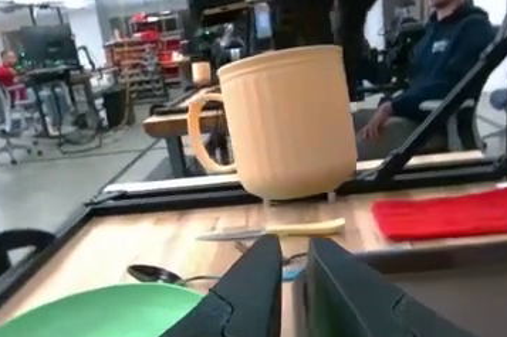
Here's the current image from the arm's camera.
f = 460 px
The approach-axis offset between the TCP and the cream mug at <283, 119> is 7.1 in.
